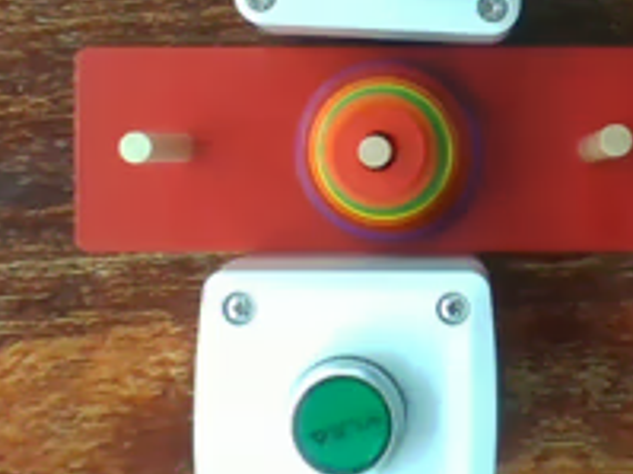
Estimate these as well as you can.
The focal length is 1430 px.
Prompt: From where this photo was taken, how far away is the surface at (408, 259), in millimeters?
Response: 393 millimeters

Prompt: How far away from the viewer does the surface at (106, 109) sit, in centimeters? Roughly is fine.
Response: 43 centimeters

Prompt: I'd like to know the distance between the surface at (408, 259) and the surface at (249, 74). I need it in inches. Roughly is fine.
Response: 3 inches

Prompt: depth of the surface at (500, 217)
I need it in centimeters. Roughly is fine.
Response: 42 centimeters

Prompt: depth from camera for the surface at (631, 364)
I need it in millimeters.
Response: 424 millimeters

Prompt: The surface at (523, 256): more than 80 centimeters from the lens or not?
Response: nope

